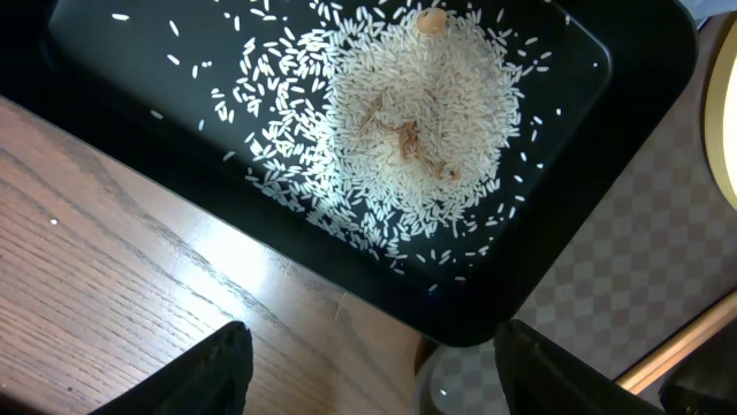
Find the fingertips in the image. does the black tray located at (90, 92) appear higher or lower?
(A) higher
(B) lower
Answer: (A) higher
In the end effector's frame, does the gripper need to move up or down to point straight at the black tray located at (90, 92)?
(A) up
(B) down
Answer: (A) up
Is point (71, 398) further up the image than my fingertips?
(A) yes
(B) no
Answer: (B) no
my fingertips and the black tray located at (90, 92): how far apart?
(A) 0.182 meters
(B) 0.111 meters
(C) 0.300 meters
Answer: (A) 0.182 meters
